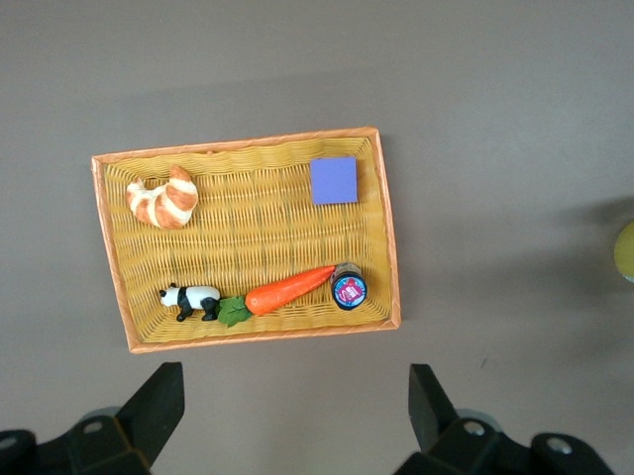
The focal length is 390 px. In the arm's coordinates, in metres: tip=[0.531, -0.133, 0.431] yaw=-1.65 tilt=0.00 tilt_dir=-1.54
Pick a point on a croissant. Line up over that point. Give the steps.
Croissant: pixel (165, 207)
Going straight down, the gripper lands at: (312, 258)
Gap right in the image ~ -0.202 m
Gap up in the image ~ 0.081 m
Image right, in the arm's axes = (cos(yaw), sin(yaw)) = (cos(-1.65), sin(-1.65)) = (-0.079, -0.997)
Image up, in the arm's axes = (-sin(yaw), cos(yaw)) = (0.997, -0.079)
Move = gap right * image right + gap up * image up = -0.202 * (-0.079, -0.997) + 0.081 * (0.997, -0.079) = (0.097, 0.195) m
Goal = tip + move = (0.531, -0.133) + (0.097, 0.195) = (0.628, 0.062) m
Distance to move = sqrt(0.097**2 + 0.195**2) = 0.218 m
Already lined up (within 0.02 m)? 0.218 >= 0.02, so no
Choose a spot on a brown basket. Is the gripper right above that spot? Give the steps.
Brown basket: pixel (256, 232)
Going straight down, the gripper lands at: (312, 258)
Gap right in the image ~ -0.086 m
Gap up in the image ~ 0.041 m
Image right, in the arm's axes = (cos(yaw), sin(yaw)) = (cos(-1.65), sin(-1.65)) = (-0.079, -0.997)
Image up, in the arm's axes = (-sin(yaw), cos(yaw)) = (0.997, -0.079)
Move = gap right * image right + gap up * image up = -0.086 * (-0.079, -0.997) + 0.041 * (0.997, -0.079) = (0.048, 0.083) m
Goal = tip + move = (0.531, -0.133) + (0.048, 0.083) = (0.579, -0.050) m
Distance to move = sqrt(0.048**2 + 0.083**2) = 0.096 m
Lined up (within 0.02 m)? 0.096 >= 0.02, so no
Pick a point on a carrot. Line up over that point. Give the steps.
Carrot: pixel (264, 299)
Going straight down, the gripper lands at: (312, 258)
Gap right in the image ~ -0.070 m
Gap up in the image ~ -0.056 m
Image right, in the arm's axes = (cos(yaw), sin(yaw)) = (cos(-1.65), sin(-1.65)) = (-0.079, -0.997)
Image up, in the arm's axes = (-sin(yaw), cos(yaw)) = (0.997, -0.079)
Move = gap right * image right + gap up * image up = -0.070 * (-0.079, -0.997) + (-0.056) * (0.997, -0.079) = (-0.050, 0.074) m
Goal = tip + move = (0.531, -0.133) + (-0.050, 0.074) = (0.481, -0.059) m
Distance to move = sqrt((-0.050)**2 + 0.074**2) = 0.089 m
Already lined up (within 0.02 m)? 0.089 >= 0.02, so no
